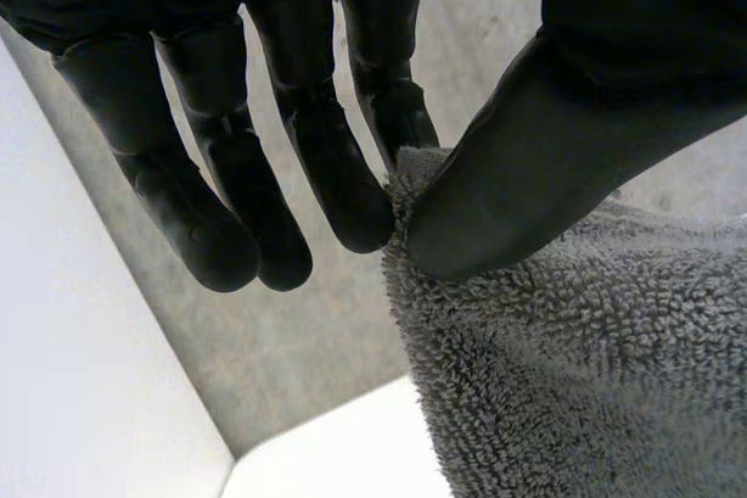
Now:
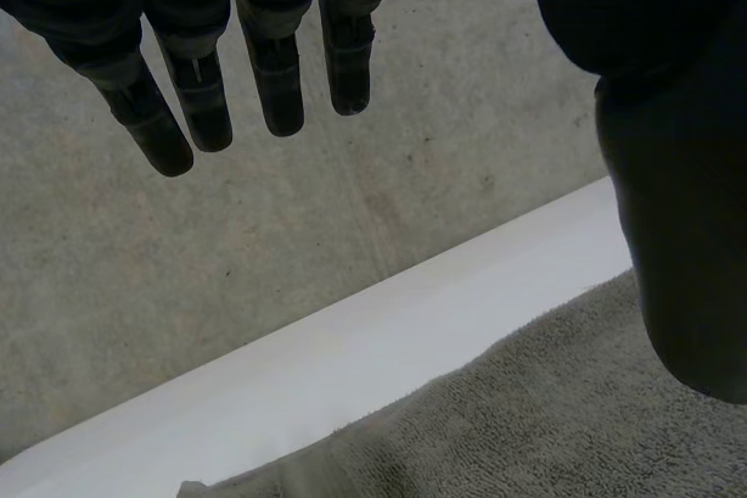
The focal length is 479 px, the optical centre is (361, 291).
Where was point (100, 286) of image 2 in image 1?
[308, 318]
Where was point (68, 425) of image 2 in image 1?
[286, 428]
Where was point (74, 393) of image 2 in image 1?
[290, 403]
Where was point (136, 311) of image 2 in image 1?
[335, 338]
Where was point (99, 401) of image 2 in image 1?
[308, 410]
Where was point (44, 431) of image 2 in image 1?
[269, 431]
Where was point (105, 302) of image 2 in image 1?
[312, 331]
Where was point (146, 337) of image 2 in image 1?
[343, 360]
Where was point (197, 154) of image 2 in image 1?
hidden
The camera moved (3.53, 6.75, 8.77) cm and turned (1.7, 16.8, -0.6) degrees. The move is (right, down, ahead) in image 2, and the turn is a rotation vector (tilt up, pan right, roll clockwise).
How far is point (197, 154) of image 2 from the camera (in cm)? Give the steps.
In image 1: hidden, so can't triangulate
Estimated depth ≈ 61.3 cm
